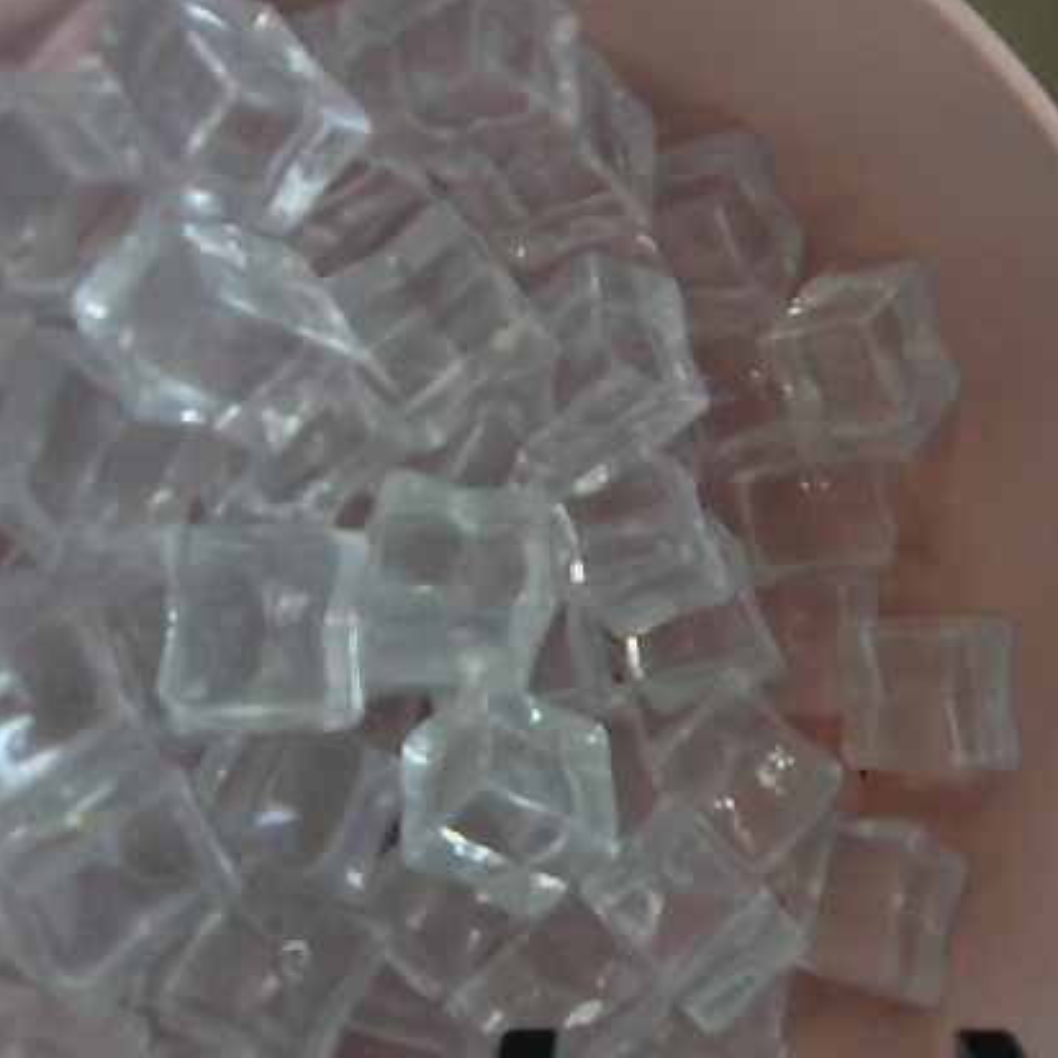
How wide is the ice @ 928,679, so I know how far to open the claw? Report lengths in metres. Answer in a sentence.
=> The width of the ice @ 928,679 is 0.03 m.
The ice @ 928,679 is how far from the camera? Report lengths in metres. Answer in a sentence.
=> The z-distance from the camera to the ice @ 928,679 is 0.19 m.
